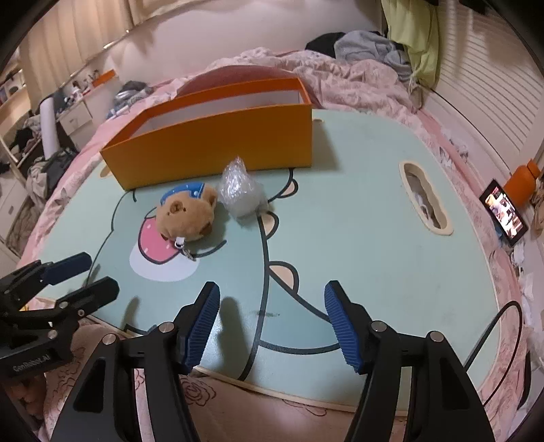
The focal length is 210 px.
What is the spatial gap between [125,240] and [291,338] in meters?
0.176

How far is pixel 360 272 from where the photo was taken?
0.422 feet

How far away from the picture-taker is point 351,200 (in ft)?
0.549

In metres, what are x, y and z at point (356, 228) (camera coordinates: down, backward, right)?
(-0.002, -0.150, 0.065)

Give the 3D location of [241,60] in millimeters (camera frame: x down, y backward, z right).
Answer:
(-463, -421, -83)

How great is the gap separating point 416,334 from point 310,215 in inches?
4.67

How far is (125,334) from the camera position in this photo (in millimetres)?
113

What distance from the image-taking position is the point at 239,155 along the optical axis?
0.610ft

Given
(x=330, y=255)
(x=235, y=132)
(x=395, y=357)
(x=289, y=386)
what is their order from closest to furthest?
(x=395, y=357) < (x=289, y=386) < (x=330, y=255) < (x=235, y=132)

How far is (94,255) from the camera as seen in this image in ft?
0.535

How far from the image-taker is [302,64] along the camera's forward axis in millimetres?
497

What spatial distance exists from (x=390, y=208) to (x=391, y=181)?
0.040m

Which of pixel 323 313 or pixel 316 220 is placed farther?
pixel 316 220

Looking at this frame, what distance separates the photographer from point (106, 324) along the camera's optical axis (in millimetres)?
116

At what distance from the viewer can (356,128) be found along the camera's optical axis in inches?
9.69

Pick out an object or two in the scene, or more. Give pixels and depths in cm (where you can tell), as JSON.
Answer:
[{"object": "rectangular orange cardboard box", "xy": [217, 142], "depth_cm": 17.4}, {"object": "brown plush bear", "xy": [185, 216], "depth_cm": 13.9}, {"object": "crinkly clear plastic packet", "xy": [239, 191]}, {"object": "mint-green cartoon-printed lap table", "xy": [356, 243], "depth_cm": 14.2}]

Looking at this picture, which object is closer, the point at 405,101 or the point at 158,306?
the point at 158,306
